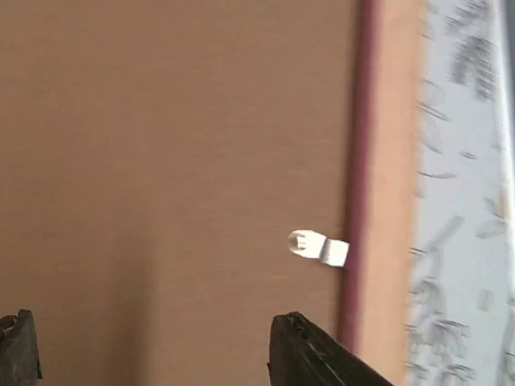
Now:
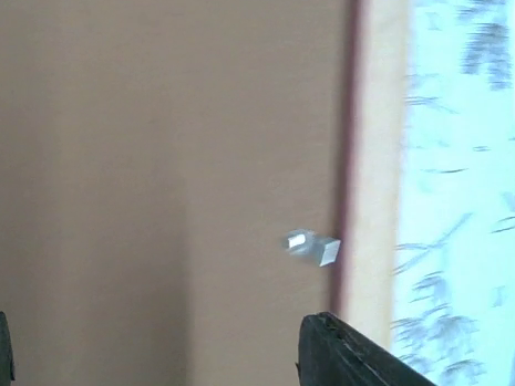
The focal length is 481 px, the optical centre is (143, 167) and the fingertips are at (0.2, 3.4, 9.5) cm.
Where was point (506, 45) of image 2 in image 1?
[488, 58]
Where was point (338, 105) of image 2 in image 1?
[346, 103]
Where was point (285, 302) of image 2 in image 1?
[293, 306]
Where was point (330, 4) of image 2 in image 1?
[339, 1]
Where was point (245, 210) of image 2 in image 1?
[253, 207]
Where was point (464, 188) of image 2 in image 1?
[453, 193]
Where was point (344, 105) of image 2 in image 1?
[355, 103]
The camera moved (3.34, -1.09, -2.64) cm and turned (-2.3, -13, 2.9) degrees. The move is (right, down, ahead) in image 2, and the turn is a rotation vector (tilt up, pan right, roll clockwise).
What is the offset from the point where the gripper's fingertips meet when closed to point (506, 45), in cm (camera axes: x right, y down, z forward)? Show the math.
Match in image 1: (488, 58)
Lens distortion: small
Corrected for the turn = (488, 58) rotated by (2.3, 13, -2.9) degrees = (687, -15)
Disparity in x = 687 − 506 = 181 px
Pixels from centre = 687 − 143 = 544 px
Depth = (focal length × move right − pixels from centre × move ahead) / disparity = (481 × 3.34 − 544 × (-2.64)) / 181 = (1606.54 − (-1436.16)) / 181 = 3042.7 / 181 = 16.8 cm
Right of the camera = (x − centre x) × depth / focal length = (506 − 143) × 16.8 / 481 = 12.7 cm
Down from the camera = (y − centre y) × depth / focal length = (45 − 167) × 16.8 / 481 = -4.3 cm
From the fingertips = (right, down, depth) − fingertips = (12.7, -4.3, 16.8) − (0.2, 3.4, 9.5) = (12.5, -7.7, 7.3) cm
Is that point where the fingertips would close? no
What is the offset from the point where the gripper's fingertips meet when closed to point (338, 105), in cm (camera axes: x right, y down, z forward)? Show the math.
Match in image 1: (346, 103)
Lens distortion: small
Corrected for the turn = (346, 103) rotated by (2.3, 13, -2.9) degrees = (488, 58)
Disparity in x = 488 − 338 = 150 px
Pixels from centre = 488 − 143 = 345 px
Depth = (focal length × move right − pixels from centre × move ahead) / disparity = (481 × 3.34 − 345 × (-2.64)) / 150 = (1606.54 − (-910.8)) / 150 = 2517.34 / 150 = 16.8 cm
Right of the camera = (x − centre x) × depth / focal length = (338 − 143) × 16.8 / 481 = 6.8 cm
Down from the camera = (y − centre y) × depth / focal length = (105 − 167) × 16.8 / 481 = -2.2 cm
From the fingertips = (right, down, depth) − fingertips = (6.8, -2.2, 16.8) − (0.2, 3.4, 9.5) = (6.6, -5.6, 7.3) cm
Is that point where the fingertips would close? no
